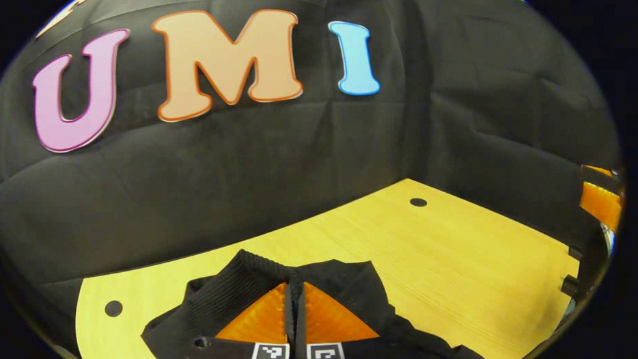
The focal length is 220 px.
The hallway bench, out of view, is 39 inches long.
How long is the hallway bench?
The hallway bench is 39 inches long.

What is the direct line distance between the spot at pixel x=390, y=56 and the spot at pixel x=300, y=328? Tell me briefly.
Estimated: 70.9 cm.

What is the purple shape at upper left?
It is a letter U.

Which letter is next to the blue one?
The orange M is next to the blue letter.

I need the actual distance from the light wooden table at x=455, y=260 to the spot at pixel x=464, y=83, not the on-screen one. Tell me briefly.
Around 57.7 cm.

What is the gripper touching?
Black ribbed fabric, likely a garment.

